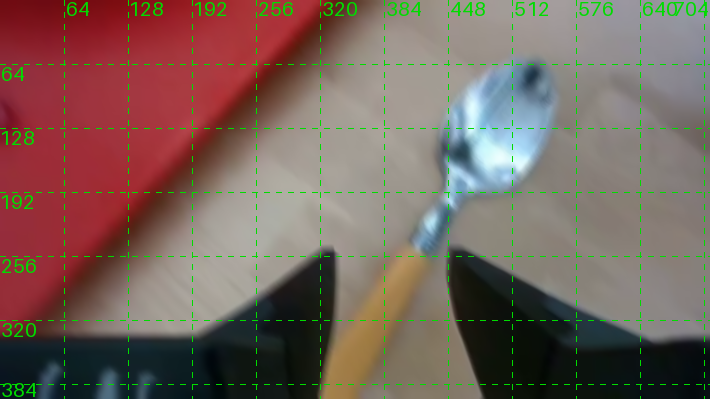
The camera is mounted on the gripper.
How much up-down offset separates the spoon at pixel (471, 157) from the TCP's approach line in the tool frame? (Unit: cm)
Up: 2.0 centimeters.

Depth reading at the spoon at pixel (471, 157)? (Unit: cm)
15.1 centimeters.

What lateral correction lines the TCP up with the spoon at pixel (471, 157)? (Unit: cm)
Right: 3.7 centimeters.

